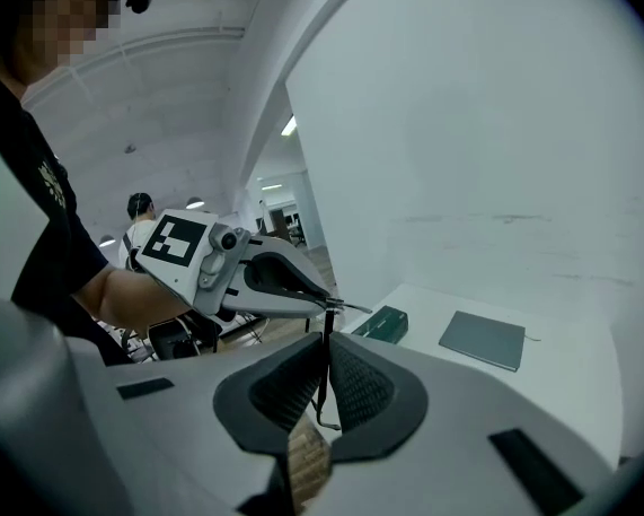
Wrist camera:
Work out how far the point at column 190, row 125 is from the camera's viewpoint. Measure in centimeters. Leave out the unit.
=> 239.6
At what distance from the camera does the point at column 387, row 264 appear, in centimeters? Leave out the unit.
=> 78.2
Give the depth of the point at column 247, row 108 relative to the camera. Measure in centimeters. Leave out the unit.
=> 141.9
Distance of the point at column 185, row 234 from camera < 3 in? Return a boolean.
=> False
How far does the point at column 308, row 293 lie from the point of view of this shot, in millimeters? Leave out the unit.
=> 186
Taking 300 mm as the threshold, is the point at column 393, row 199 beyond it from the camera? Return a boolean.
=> True
